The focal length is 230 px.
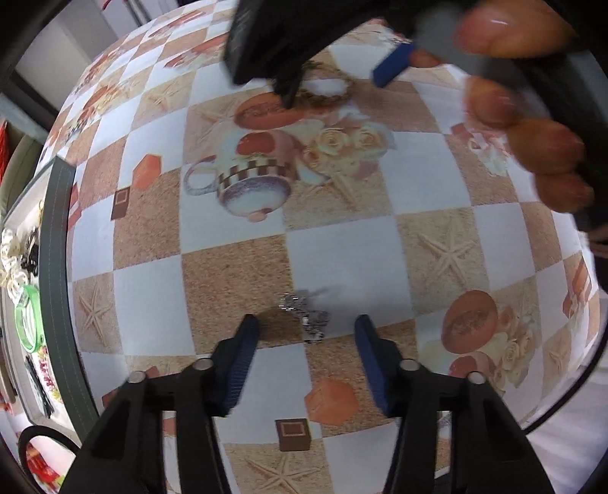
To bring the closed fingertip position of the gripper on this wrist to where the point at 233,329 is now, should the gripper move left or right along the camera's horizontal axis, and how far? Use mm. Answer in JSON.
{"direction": "left", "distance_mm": 41}

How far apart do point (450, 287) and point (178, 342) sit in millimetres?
173

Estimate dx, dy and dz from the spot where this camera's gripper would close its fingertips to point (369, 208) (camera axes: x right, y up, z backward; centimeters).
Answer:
(3.8, 6.6, -0.3)

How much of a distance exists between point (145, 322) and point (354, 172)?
0.548 feet

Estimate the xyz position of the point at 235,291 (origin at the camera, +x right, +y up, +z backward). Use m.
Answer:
(-0.040, -0.018, -0.127)

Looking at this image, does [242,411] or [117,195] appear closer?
[242,411]

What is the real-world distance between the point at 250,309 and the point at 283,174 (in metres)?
0.083

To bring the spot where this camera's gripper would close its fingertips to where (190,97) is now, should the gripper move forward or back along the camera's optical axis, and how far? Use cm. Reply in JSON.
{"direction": "forward", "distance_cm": 1.9}

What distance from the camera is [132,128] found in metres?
0.147

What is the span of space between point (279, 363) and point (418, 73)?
0.272m

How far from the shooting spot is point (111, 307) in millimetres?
126

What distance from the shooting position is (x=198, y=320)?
0.125 meters

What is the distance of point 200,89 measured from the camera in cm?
15.1

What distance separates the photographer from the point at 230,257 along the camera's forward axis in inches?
5.12

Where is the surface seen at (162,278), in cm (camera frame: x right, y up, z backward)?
(-9.2, -1.2, -12.9)

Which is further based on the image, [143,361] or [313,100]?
[313,100]

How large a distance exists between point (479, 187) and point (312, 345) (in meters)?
0.165

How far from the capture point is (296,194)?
0.135 m

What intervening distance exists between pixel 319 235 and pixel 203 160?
0.313ft

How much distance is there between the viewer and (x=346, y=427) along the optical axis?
114 mm

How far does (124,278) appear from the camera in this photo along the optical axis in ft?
0.422

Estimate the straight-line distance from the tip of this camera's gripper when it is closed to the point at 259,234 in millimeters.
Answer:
56

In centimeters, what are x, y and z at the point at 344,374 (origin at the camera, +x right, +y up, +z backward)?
(2.2, -6.5, -12.0)

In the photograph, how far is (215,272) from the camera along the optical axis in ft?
0.422

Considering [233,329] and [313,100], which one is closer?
[233,329]
